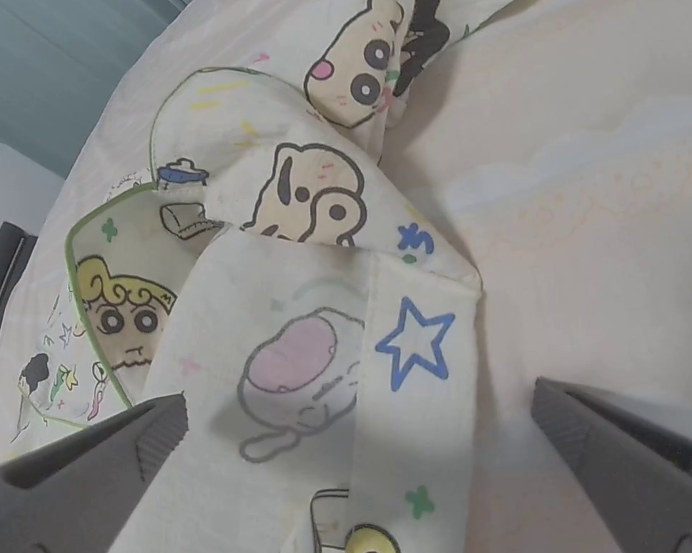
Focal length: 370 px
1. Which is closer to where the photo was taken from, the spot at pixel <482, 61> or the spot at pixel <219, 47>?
the spot at pixel <482, 61>
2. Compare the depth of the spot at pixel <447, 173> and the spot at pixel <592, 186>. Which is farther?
the spot at pixel <447, 173>
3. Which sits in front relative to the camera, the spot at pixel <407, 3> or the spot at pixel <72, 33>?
the spot at pixel <407, 3>
